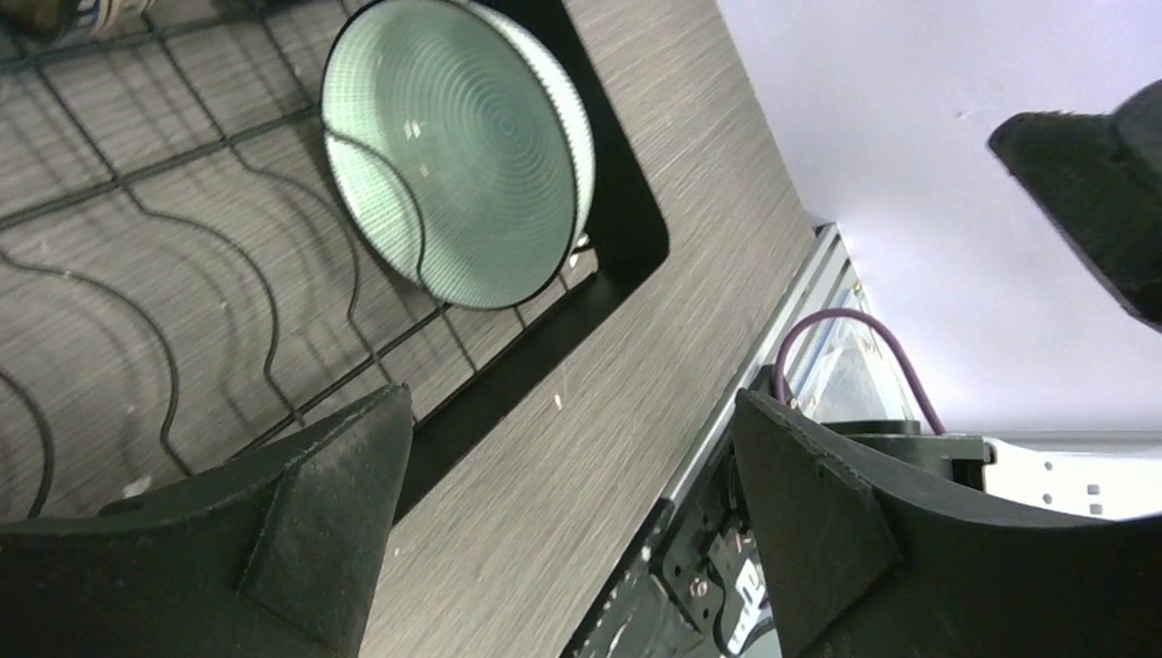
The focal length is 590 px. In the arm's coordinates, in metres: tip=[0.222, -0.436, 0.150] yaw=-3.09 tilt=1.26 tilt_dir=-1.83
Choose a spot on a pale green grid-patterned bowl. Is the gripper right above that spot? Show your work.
Pale green grid-patterned bowl: pixel (454, 110)
Spot straight below the gripper: (355, 436)
Error right in the image ≈ 0.000 m
Error up in the image ≈ 0.120 m
Image right, in the arm's axes = (cos(yaw), sin(yaw)) = (cos(-3.09), sin(-3.09)) = (-0.999, -0.052)
Image up, in the arm's axes = (-sin(yaw), cos(yaw)) = (0.052, -0.999)
Move = error right * image right + error up * image up = 0.000 * (-0.999, -0.052) + 0.120 * (0.052, -0.999) = (0.006, -0.120) m
Goal = tip + move = (0.222, -0.436) + (0.006, -0.120) = (0.228, -0.556) m
Distance to move = sqrt(0.006^2 + (-0.120)^2) = 0.120 m
Lined up (within 0.02 m)? 0.120 >= 0.02, so no
